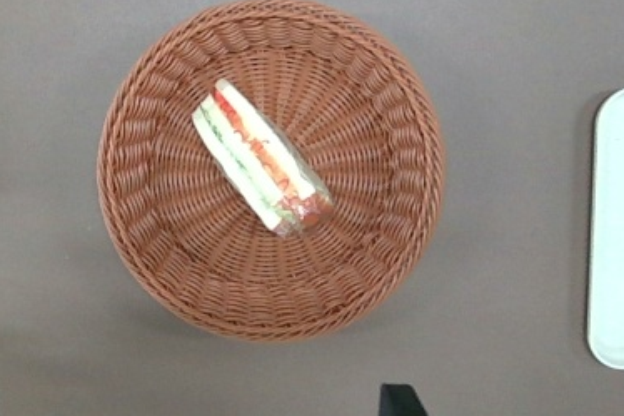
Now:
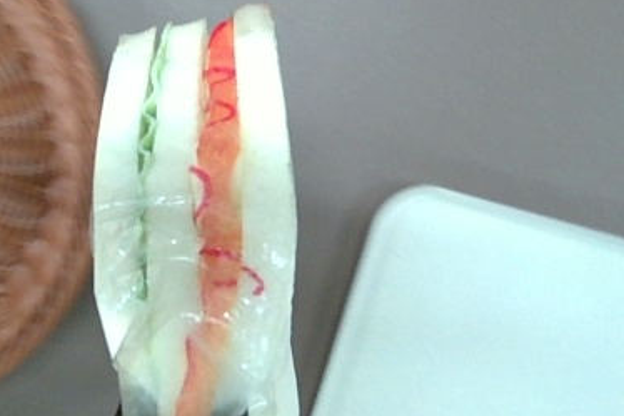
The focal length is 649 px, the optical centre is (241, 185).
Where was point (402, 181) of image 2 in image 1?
[605, 91]
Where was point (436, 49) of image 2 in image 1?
[603, 1]
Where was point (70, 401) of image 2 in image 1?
[429, 296]
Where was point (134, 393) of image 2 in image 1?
moved
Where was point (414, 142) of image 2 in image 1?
[606, 64]
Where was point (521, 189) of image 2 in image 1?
out of view
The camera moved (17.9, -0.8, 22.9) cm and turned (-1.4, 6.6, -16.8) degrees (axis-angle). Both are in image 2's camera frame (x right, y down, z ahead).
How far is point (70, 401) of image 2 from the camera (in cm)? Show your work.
Same point in image 1: (429, 296)
Lens distortion: small
Without the rotation = (429, 296) rotated by (1.4, -6.6, 16.8) degrees = (314, 315)
Disparity in x = 314 - 70 = 244 px
Pixels from centre = 314 - 241 = 73 px
Depth = (focal length * move right - pixels from centre * move ahead) / disparity = (649 * 17.9 - 73 * 22.9) / 244 = (11617.1 - 1671.7) / 244 = 9945.4 / 244 = 40.8 cm
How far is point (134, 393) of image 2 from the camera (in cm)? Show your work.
Same point in image 1: it moved, so can't triangulate
Depth by eye: about 13.0 cm
